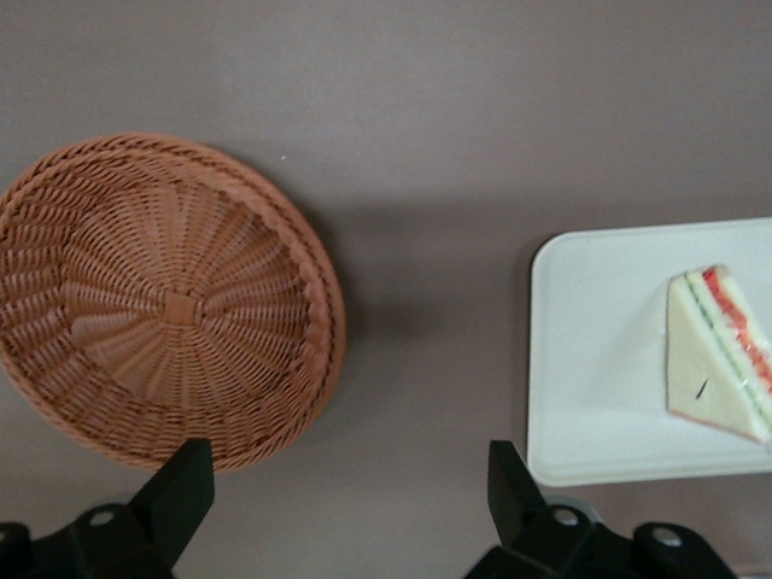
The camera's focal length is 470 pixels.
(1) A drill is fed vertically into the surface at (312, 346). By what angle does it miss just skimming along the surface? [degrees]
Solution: 30°
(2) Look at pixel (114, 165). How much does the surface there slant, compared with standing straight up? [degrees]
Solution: 24°
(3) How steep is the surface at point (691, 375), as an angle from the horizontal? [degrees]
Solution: 84°
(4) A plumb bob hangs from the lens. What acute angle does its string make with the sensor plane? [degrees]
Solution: 73°
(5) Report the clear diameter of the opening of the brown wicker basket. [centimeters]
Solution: 27 cm
